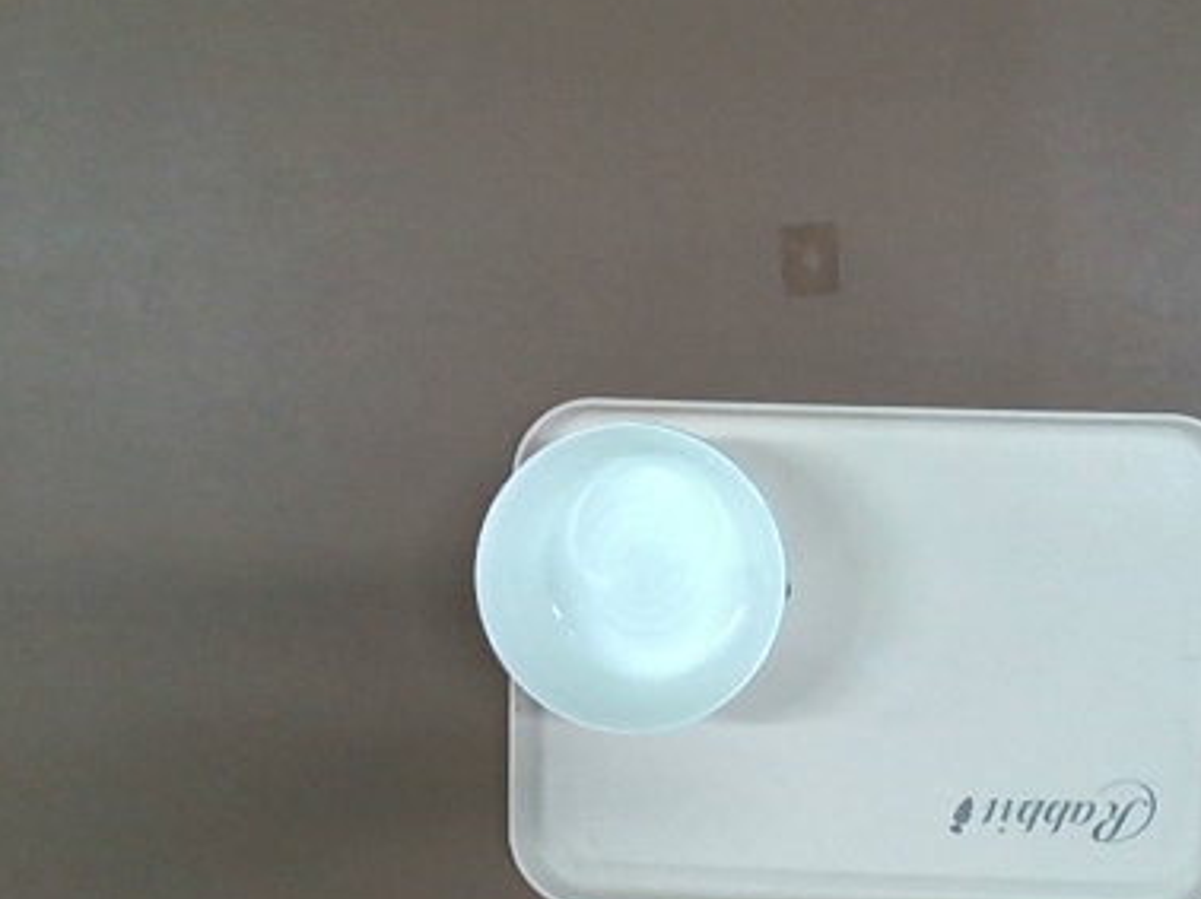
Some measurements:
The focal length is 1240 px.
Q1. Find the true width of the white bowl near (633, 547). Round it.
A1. approximately 12 cm

